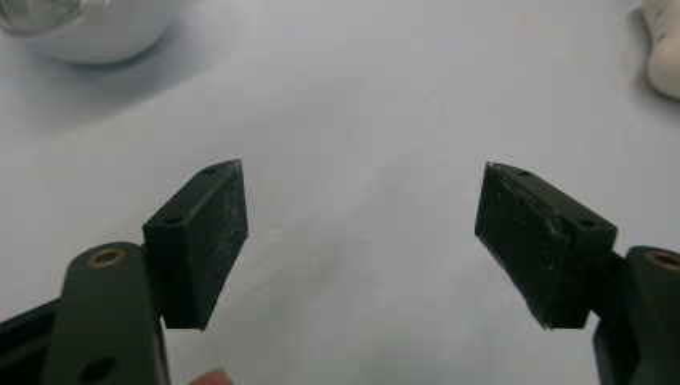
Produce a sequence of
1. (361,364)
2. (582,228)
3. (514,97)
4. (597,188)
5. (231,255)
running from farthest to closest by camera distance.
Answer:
1. (514,97)
2. (597,188)
3. (361,364)
4. (231,255)
5. (582,228)

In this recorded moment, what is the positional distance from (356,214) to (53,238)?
130 millimetres

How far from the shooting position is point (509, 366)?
0.437ft

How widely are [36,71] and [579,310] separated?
0.840 ft

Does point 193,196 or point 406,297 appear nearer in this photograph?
point 193,196

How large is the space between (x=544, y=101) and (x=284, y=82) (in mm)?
144

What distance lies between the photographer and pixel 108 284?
6.4cm

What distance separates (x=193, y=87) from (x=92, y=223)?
83 mm

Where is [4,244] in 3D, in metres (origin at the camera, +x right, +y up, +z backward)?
(-0.140, -0.022, -0.144)

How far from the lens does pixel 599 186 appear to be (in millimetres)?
170

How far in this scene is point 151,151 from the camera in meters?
0.166

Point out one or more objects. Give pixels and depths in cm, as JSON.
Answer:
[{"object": "soap", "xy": [663, 48], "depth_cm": 18.6}]

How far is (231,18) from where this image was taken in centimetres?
20.7

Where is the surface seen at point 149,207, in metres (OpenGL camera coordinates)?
(-0.085, -0.007, -0.154)

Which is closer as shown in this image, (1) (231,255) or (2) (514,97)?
(1) (231,255)

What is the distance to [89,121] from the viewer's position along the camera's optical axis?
172mm

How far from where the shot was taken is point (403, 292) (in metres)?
0.143

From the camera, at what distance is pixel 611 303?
0.069m
